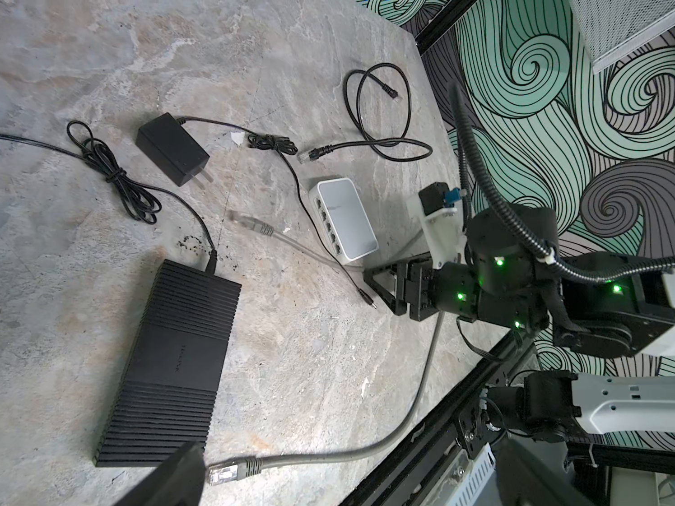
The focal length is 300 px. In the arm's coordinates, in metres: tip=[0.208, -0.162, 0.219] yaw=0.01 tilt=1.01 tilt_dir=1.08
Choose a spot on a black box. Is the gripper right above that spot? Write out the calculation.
Black box: pixel (165, 141)
Where the gripper would land: (194, 426)
Gap right in the image ≈ -0.063 m
Gap up in the image ≈ 0.220 m
Image right, in the arm's axes = (cos(yaw), sin(yaw)) = (cos(0.01), sin(0.01)) = (1.000, 0.010)
Image up, in the arm's axes = (-sin(yaw), cos(yaw)) = (-0.010, 1.000)
Move = gap right × image right + gap up × image up = -0.063 × (1.000, 0.010) + 0.220 × (-0.010, 1.000) = (-0.065, 0.219) m
Target = tip + move = (0.208, -0.162) + (-0.065, 0.219) = (0.143, 0.057) m
Distance to move = √((-0.065)² + 0.219²) = 0.228 m
Lined up (within 0.02 m)? 0.228 ≥ 0.02, so no
